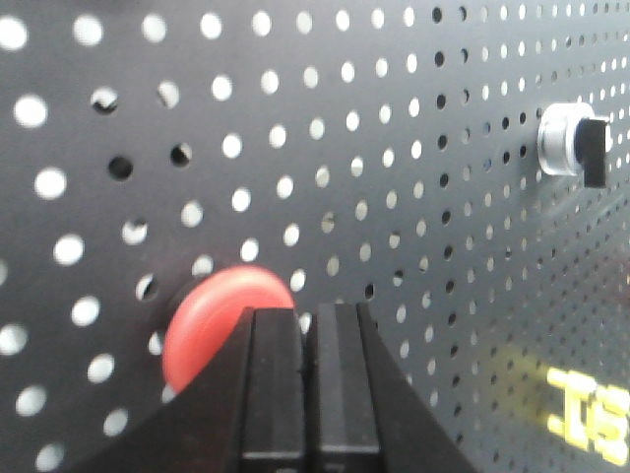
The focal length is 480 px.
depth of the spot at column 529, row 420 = 286 mm.
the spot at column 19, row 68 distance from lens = 110 mm.
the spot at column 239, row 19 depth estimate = 138 mm.
